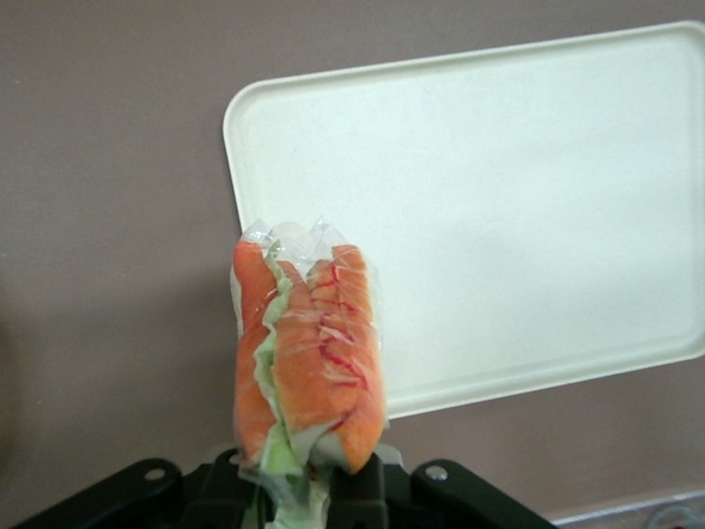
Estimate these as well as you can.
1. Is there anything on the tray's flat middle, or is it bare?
It's bare
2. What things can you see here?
A wrapped sandwich-like item, a whitish tray, a black gripper, a brownish-grey surface and part of something clear in the bottom right corner.
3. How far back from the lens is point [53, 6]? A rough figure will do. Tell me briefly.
Point [53, 6] sits 0.31 meters from the camera.
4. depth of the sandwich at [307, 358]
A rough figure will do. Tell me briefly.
The depth of the sandwich at [307, 358] is 0.12 meters.
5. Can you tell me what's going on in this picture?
A black gripper is holding a plastic-wrapped sandwich-like item with orange bread beside a pale rectangular tray on a brownish-grey surface.
